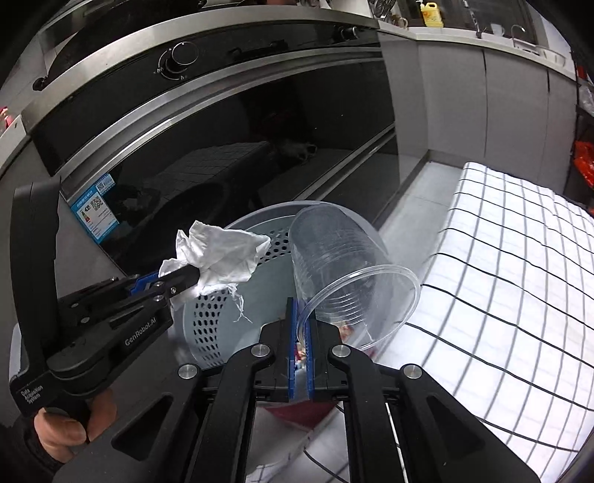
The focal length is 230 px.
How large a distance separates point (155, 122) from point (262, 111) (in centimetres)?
18.3

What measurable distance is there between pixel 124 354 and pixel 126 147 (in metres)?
0.267

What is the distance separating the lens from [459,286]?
18.6 cm

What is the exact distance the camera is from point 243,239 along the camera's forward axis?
17.6cm

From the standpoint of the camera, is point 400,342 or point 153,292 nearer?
point 153,292

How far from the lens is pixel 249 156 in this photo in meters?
0.358

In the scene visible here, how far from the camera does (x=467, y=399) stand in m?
0.115

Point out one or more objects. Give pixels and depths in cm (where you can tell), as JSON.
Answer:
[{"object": "clear disposable plastic cup", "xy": [342, 268]}, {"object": "basket", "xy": [215, 327], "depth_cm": 31.4}, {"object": "black glass oven door", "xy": [241, 123]}]

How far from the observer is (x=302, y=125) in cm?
40.9

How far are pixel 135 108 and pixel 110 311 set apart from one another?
0.264m

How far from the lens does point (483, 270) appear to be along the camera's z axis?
18.5cm

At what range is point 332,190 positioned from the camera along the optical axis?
556 mm

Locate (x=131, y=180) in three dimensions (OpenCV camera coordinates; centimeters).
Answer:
(-22.1, -9.7, 23.1)

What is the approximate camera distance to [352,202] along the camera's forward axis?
2.127 ft

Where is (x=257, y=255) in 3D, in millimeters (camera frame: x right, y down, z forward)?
(-34, 1, 187)

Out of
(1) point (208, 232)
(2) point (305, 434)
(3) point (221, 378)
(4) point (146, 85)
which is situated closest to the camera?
(3) point (221, 378)

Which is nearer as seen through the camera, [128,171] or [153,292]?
[153,292]

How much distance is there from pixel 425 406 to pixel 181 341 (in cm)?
24.1
